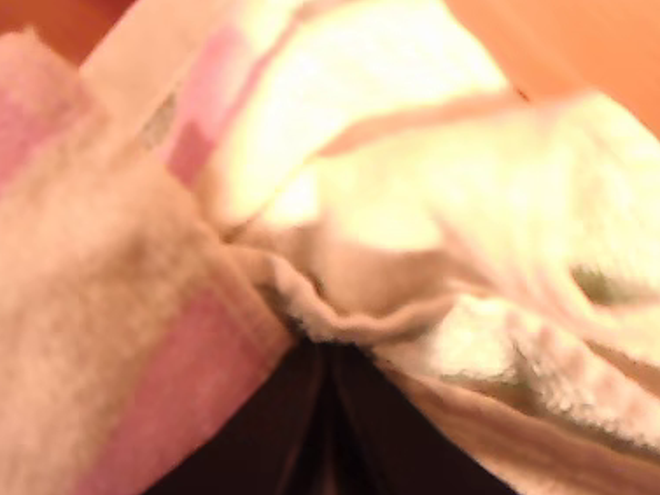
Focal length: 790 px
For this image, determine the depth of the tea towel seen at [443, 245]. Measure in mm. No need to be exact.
Along the camera's viewing axis, the tea towel seen at [443, 245] is 121 millimetres out.
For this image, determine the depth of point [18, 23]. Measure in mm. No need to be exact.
Along the camera's viewing axis, point [18, 23] is 121 millimetres out.
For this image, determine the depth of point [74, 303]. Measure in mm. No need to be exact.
Along the camera's viewing axis, point [74, 303] is 115 millimetres out.
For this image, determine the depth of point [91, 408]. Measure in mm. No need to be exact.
Along the camera's viewing axis, point [91, 408] is 117 millimetres out.
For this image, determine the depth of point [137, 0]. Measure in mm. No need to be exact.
Along the camera's viewing axis, point [137, 0] is 120 millimetres out.
